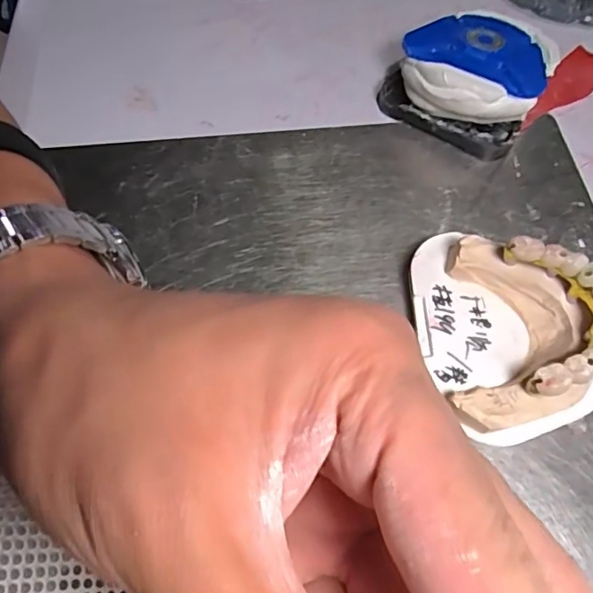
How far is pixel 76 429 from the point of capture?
0.292ft

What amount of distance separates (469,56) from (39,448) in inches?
9.35

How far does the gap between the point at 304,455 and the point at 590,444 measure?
150 millimetres

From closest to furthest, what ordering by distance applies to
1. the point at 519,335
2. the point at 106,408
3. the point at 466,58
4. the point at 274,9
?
the point at 106,408 → the point at 519,335 → the point at 466,58 → the point at 274,9

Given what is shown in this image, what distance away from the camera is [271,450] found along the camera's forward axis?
0.308 ft

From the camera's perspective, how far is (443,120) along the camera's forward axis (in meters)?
0.25

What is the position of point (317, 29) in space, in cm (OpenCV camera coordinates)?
(1.2, -15.4, 29.1)

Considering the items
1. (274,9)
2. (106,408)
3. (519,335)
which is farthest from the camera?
(274,9)

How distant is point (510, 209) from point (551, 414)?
0.302ft

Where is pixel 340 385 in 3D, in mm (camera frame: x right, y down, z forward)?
(7, 15, 93)

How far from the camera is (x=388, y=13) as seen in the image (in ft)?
0.96

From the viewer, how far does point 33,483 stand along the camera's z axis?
0.306ft

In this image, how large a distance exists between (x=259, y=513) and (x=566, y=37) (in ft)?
0.99

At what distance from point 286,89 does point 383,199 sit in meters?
0.08

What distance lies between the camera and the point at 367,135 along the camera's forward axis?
25.7 cm

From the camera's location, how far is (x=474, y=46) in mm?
244

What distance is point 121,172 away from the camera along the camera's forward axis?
244mm

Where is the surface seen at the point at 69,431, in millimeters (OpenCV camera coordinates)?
(-39, 23, 89)

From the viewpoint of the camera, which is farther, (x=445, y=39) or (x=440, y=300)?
(x=445, y=39)

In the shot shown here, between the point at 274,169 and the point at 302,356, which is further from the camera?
the point at 274,169

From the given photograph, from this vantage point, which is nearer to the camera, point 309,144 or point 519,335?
point 519,335

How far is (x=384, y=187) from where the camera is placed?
24.5 cm
